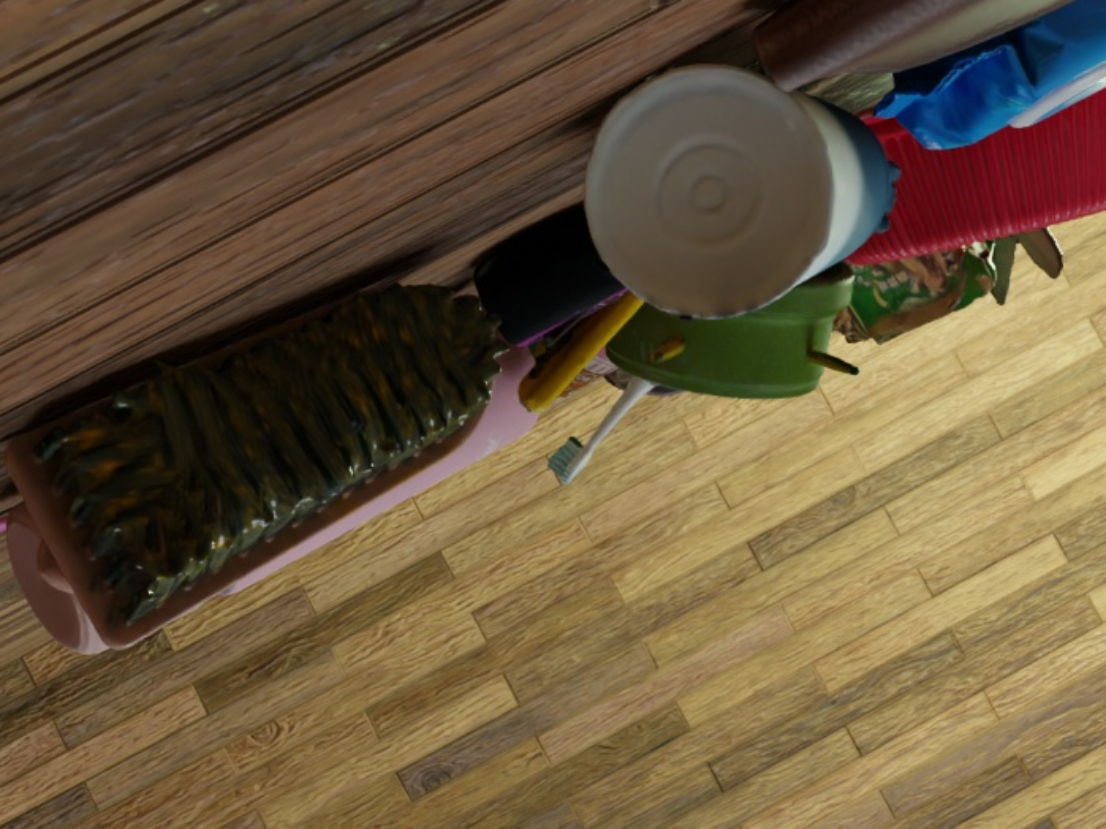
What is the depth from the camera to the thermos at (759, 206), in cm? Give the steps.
Edge pixels: (583, 195), (895, 195)
Actual span parallel to the image plane ≈ 9.9 cm
Span in the image = 895 − 583 = 312 px
Focal length ≈ 1450 px
Distance = focal length × actual span / span in the image = 1450 × 9.9 / 312 = 46.0 cm
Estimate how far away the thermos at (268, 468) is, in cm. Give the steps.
Edge pixels: (14, 572), (500, 327)
Actual span parallel to the image plane ≈ 20.0 cm
Span in the image = √((500 − 14)² + (572 − 327)²) = 544 px
Distance = focal length × actual span / span in the image = 1450 × 20.0 / 544 = 53.3 cm
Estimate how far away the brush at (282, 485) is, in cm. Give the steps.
Edge pixels: (15, 571), (511, 345)
Actual span parallel to the image plane ≈ 16.0 cm
Span in the image = √((511 − 15)² + (571 − 345)²) = 545 px
Distance = focal length × actual span / span in the image = 1450 × 16.0 / 545 = 42.6 cm
